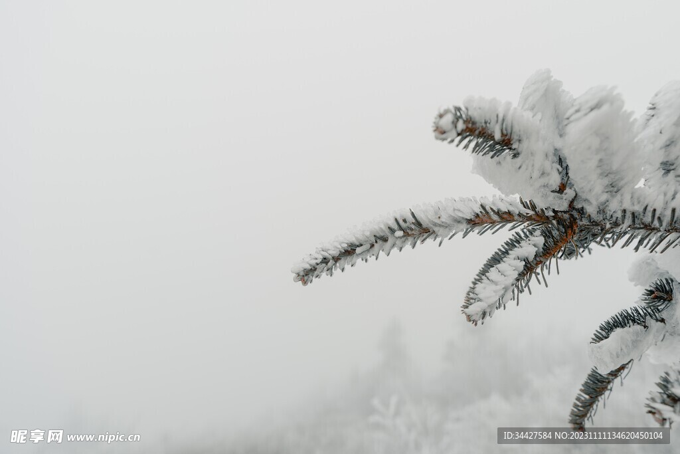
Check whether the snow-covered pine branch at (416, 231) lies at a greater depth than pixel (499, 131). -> yes
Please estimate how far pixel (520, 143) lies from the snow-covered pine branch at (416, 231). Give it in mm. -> Measured point to point, pixel (520, 143) and the snow-covered pine branch at (416, 231) are 82 mm apart.
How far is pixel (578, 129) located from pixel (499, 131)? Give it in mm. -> Between pixel (578, 129) and pixel (499, 131), the distance is 42 mm.
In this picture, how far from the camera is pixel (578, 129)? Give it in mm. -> The depth at pixel (578, 129) is 257 mm.
